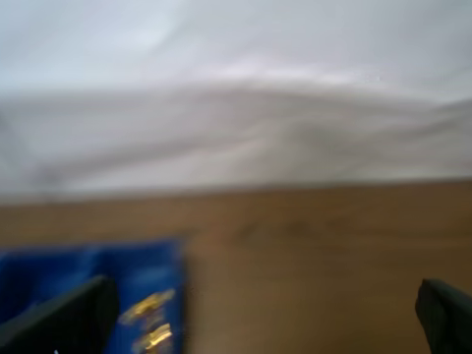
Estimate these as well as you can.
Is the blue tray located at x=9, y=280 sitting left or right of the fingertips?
left
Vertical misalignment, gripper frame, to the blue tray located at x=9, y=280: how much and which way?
186 mm down
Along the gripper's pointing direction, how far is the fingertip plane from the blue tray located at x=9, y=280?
174 mm
